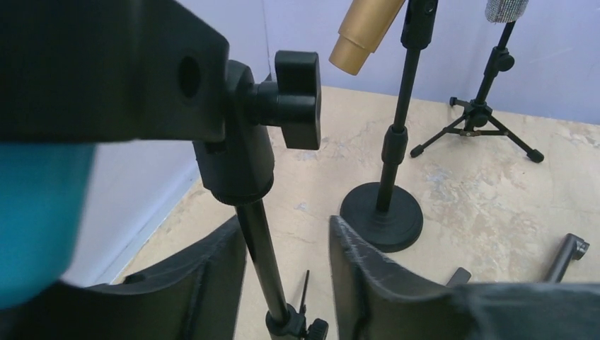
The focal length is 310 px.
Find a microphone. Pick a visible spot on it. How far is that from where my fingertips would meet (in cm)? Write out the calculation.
Where the fingertips would meet: at (288, 222), depth ~ 14.8 cm
Microphone: at (371, 14), depth ~ 20.1 cm
Forward = object depth - fingertip depth = 20.1 - 14.8 = 5.3 cm
Right of the fingertips ~ 5.3 cm
Down from the fingertips ~ -12.9 cm
Total distance = sqrt(forward**2 + right**2 + down**2) = sqrt(5.3**2 + 5.3**2 + (-12.9)**2) = 14.9 cm
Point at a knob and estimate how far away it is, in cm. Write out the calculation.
Position in the image: (286, 102)
Opposite edges: (253, 100), (320, 100)
Span in the image = 320 - 253 = 67 px
Real span ~ 1.6 cm
Distance from the camera = focal length * real span / span in the image = 310 * 1.6 / 67 = 7.4 cm
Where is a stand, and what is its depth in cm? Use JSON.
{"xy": [475, 116], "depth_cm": 47.5}
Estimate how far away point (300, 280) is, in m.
0.358
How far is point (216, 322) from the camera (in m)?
0.096
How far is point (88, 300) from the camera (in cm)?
4.1
